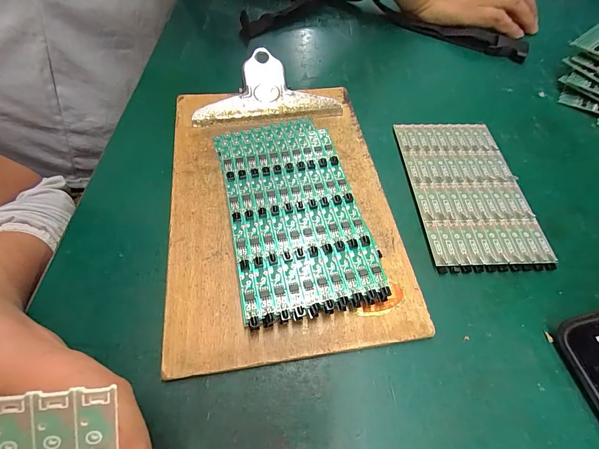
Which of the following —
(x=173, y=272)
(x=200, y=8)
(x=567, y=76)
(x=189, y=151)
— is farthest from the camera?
(x=200, y=8)

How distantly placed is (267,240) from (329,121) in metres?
0.128

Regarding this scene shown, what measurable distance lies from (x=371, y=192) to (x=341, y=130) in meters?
0.065

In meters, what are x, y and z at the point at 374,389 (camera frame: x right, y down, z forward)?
(0.039, 0.085, 0.155)

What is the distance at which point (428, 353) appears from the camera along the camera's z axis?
6.49 inches

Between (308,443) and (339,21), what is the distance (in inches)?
15.82

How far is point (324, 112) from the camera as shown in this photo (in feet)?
0.819

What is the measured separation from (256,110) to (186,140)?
0.060m

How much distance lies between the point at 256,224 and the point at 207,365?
0.261ft

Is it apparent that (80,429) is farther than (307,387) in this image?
No

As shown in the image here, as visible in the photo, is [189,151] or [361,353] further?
[189,151]

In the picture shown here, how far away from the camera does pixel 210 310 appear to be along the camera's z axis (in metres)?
0.165

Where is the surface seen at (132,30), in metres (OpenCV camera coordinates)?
(-0.189, -0.220, 0.339)

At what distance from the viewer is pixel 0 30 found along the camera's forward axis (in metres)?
0.271

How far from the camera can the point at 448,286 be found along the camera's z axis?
0.186 m

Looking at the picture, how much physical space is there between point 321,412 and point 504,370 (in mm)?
102

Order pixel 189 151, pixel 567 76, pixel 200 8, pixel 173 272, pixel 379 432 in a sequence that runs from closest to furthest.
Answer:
pixel 379 432, pixel 173 272, pixel 189 151, pixel 567 76, pixel 200 8

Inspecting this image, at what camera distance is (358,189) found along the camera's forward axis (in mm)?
215

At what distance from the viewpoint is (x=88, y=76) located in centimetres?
33.8

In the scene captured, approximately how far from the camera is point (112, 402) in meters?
0.067

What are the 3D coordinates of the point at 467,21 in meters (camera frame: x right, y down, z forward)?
(0.188, -0.228, 0.337)

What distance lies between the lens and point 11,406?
0.062 meters

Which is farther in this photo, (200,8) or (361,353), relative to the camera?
(200,8)
